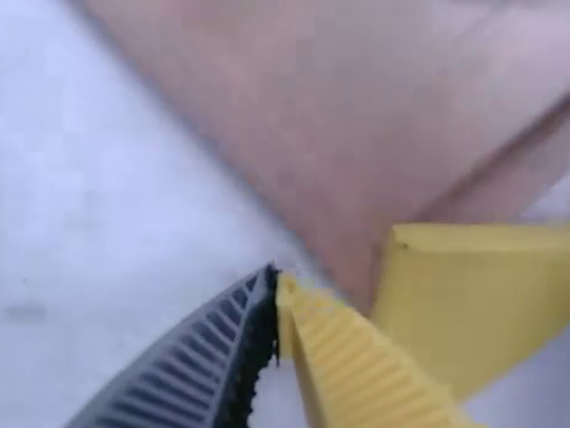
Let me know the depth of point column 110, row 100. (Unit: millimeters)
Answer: 119 mm
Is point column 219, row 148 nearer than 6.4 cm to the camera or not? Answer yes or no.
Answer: no
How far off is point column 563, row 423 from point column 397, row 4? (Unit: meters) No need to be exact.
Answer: 0.11 m
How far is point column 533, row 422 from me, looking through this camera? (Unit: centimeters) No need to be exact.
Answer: 13 cm
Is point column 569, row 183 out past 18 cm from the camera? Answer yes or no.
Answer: no
